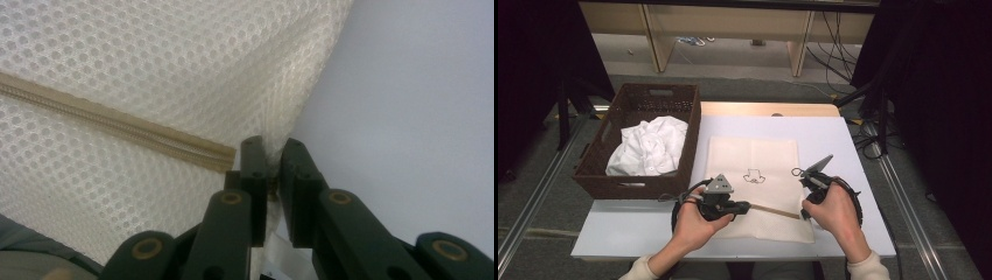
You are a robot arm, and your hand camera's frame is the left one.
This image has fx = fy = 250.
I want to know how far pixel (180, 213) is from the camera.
It's about 12.9 centimetres away.
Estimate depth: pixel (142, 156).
The camera is 12.3 centimetres from pixel (142, 156).
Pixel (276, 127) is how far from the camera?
It's roughly 9.7 centimetres from the lens.
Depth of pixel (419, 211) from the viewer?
That's 16.1 centimetres.
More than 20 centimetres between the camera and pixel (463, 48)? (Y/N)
N
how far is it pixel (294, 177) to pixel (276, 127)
I get 2.7 centimetres.
